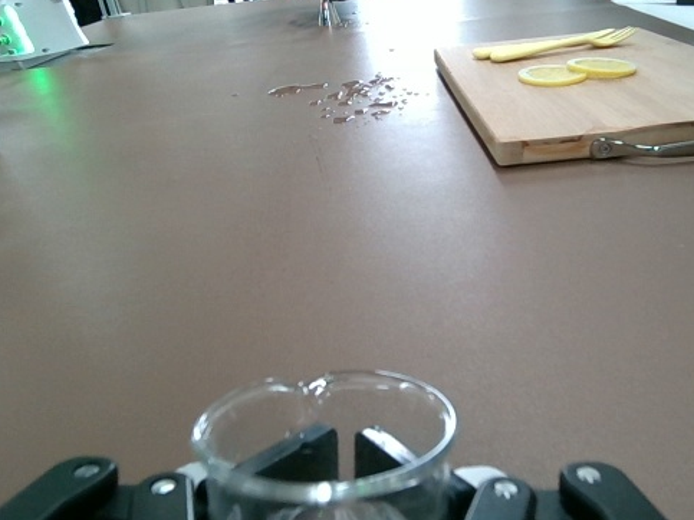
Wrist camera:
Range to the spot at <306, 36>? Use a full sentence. The spot at <306, 36> sits 91.4 cm from the camera.
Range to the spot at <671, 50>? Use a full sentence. The spot at <671, 50> sits 49.6 cm from the camera.
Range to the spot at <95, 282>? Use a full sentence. The spot at <95, 282> sits 29.8 cm from the camera.
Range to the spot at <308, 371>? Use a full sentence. The spot at <308, 371> sits 21.5 cm from the camera.
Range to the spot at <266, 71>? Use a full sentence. The spot at <266, 71> sits 71.0 cm from the camera.
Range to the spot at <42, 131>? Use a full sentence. The spot at <42, 131> sits 58.2 cm from the camera.
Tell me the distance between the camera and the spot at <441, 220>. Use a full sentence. The camera is separated from the spot at <441, 220> by 30.4 cm.
